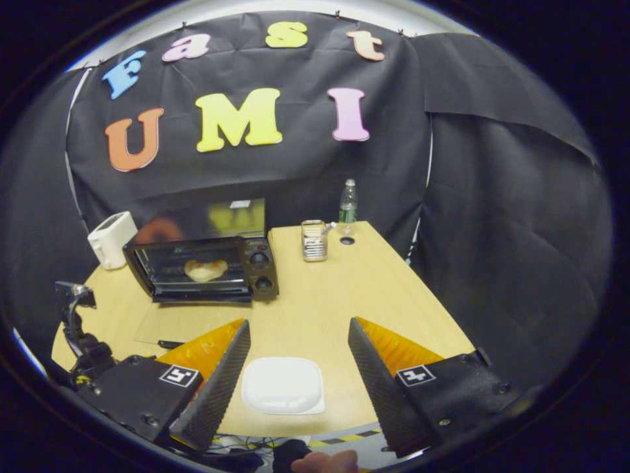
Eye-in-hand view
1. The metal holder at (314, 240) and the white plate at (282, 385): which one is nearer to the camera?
That's the white plate.
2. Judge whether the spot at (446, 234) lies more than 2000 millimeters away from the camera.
no
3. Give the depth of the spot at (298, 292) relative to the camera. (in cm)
Estimated at 51.9 centimeters.
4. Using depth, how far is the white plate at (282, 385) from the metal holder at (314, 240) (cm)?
Around 47.5 centimeters.
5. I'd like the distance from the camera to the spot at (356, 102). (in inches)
That's 30.6 inches.
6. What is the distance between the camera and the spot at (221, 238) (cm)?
38.3 centimeters, roughly.
